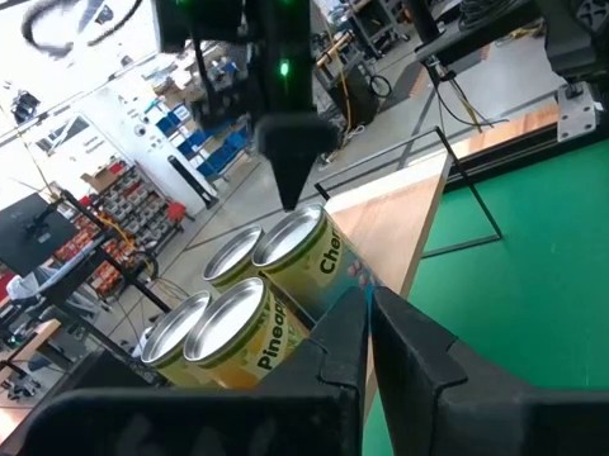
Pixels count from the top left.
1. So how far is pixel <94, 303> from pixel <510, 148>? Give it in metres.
Estimated: 3.965 m.
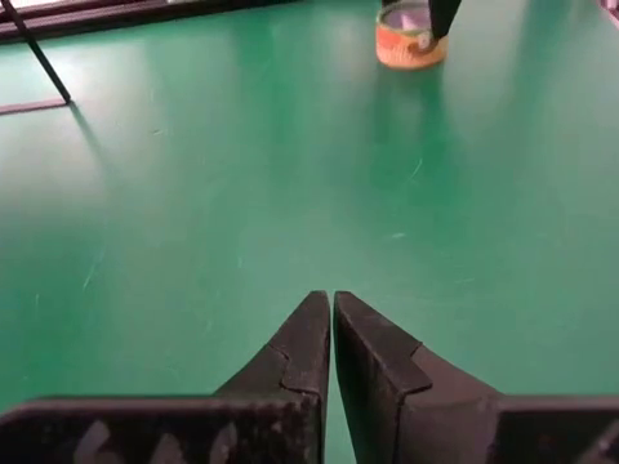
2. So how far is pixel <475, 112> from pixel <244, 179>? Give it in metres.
Estimated: 0.183 m.
